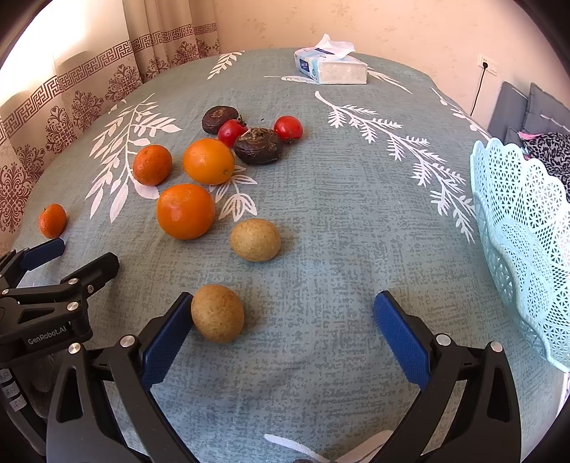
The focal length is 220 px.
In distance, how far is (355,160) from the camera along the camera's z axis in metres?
0.175

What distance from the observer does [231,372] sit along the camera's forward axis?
8.8 cm

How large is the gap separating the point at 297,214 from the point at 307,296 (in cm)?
5.6

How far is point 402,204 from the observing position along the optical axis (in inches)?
5.68

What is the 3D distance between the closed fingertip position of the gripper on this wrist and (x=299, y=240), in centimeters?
3.4

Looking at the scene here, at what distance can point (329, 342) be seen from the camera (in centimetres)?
9.5

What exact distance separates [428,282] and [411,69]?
1.796ft

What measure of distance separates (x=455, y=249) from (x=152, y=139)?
33.5cm

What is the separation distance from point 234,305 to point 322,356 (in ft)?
0.158

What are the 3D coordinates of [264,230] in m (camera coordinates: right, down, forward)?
(-0.009, -0.002, 0.114)

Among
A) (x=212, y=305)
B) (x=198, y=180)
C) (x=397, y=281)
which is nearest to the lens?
(x=212, y=305)

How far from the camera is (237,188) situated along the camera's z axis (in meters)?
0.162

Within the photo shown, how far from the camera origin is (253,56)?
0.384 m

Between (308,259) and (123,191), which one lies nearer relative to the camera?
(308,259)

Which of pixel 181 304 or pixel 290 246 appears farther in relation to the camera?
pixel 290 246

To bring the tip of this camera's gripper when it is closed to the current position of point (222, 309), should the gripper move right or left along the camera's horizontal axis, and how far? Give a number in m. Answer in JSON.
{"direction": "left", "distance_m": 0.027}

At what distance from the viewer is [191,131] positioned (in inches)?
8.78

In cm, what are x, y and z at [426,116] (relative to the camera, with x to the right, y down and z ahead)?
(20.9, -16.9, 23.3)

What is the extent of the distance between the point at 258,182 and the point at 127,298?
0.415 ft

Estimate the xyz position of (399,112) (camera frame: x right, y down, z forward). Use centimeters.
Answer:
(16.0, -16.6, 23.5)

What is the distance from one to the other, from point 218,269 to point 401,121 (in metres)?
0.266

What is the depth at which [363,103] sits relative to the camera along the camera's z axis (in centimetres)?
24.3

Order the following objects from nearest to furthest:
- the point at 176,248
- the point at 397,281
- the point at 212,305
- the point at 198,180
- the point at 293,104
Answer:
the point at 212,305 → the point at 397,281 → the point at 176,248 → the point at 198,180 → the point at 293,104

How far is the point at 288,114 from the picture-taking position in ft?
0.748

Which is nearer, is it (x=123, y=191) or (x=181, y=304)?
(x=181, y=304)

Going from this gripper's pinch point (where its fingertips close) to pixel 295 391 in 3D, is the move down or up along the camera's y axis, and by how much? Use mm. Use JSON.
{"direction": "down", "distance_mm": 36}

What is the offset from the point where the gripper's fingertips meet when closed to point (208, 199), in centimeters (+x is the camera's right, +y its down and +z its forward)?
(-4.7, -5.8, 0.2)
